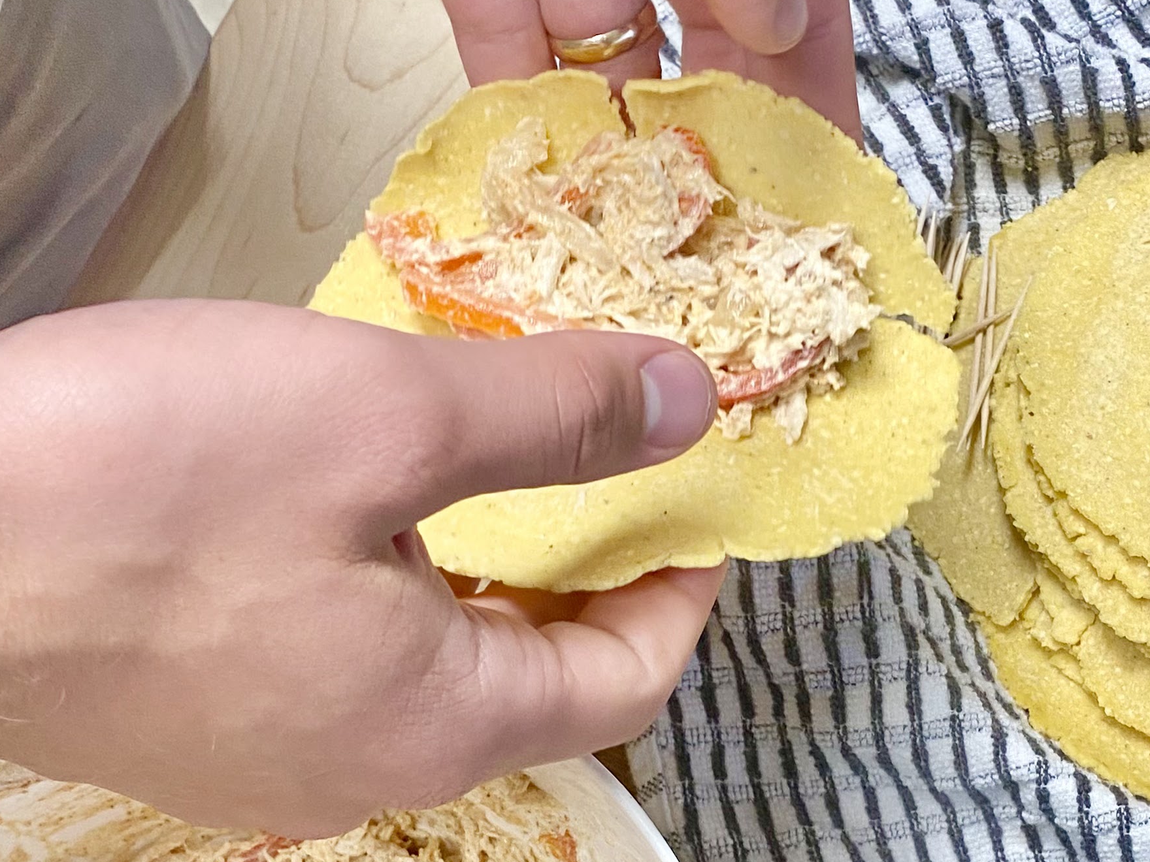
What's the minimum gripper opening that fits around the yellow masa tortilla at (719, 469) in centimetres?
The yellow masa tortilla at (719, 469): about 12 cm.
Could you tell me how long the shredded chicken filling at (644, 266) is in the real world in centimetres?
Estimated 10 cm.
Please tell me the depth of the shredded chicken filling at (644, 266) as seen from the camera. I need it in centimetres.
Around 47 cm.
